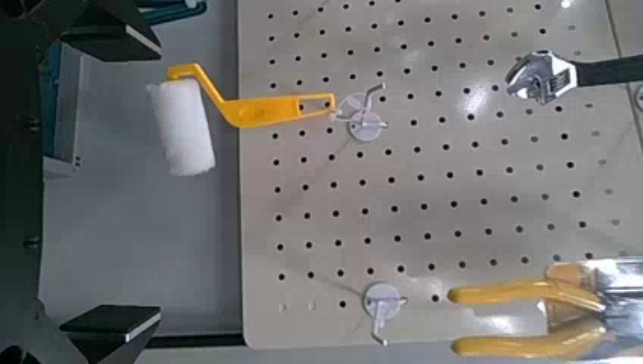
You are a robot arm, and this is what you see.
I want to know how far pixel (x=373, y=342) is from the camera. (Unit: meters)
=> 0.30 m.
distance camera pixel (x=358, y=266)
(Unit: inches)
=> 12 in.
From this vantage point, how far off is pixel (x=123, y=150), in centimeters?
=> 39 cm.
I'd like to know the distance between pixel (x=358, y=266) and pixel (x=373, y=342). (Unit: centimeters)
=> 7 cm.
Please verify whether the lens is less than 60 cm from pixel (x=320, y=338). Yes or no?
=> Yes.
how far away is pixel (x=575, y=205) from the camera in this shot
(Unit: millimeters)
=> 309 mm.
